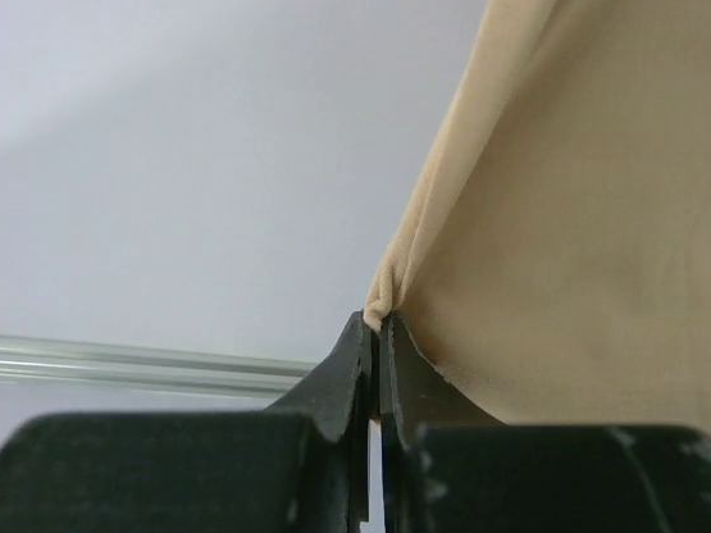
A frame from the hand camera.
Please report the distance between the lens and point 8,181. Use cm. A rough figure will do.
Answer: 39 cm
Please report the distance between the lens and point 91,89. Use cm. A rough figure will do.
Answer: 34 cm
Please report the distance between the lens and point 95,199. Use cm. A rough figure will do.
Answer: 40 cm
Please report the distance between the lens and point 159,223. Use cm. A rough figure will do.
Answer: 42 cm
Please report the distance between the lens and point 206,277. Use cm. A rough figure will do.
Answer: 45 cm
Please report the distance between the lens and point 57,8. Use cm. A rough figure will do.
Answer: 31 cm
